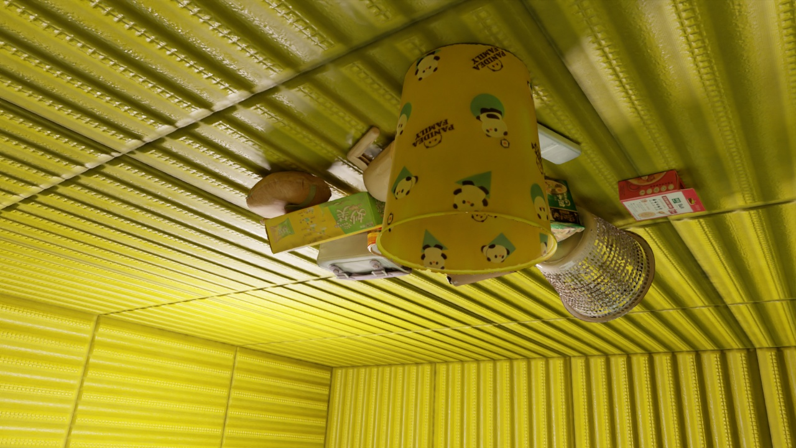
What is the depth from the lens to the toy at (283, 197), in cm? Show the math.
Edge pixels: (247, 205), (325, 182)
True size across the view ≈ 16.6 cm
Apparent size = sqrt((325 - 247)^2 + (205 - 182)^2) = 81 px
Focal length ≈ 570 px
Distance = focal length * true size / apparent size = 570 * 16.6 / 81 = 116.8 cm
